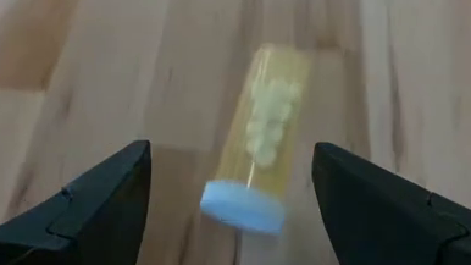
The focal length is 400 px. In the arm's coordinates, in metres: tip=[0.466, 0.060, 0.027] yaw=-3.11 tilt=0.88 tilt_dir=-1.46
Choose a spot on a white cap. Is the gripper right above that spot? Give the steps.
White cap: at (240, 205)
Where the gripper would land: (241, 177)
Offset right in the picture: about -0.001 m
Offset up in the picture: about -0.009 m
Picture right, in the arm's axes = (cos(yaw), sin(yaw)) = (cos(-3.11), sin(-3.11)) = (-1.000, -0.032)
Picture up, in the arm's axes = (-sin(yaw), cos(yaw)) = (0.032, -1.000)
Move = offset right * picture right + offset up * picture up = -0.001 * (-1.000, -0.032) + (-0.009) * (0.032, -1.000) = (0.001, 0.009) m
Goal = tip + move = (0.466, 0.060) + (0.001, 0.009) = (0.467, 0.069) m
Length of the move = sqrt(0.001^2 + 0.009^2) = 0.009 m
Lined up (within 0.02 m)? 0.009 < 0.02, so yes
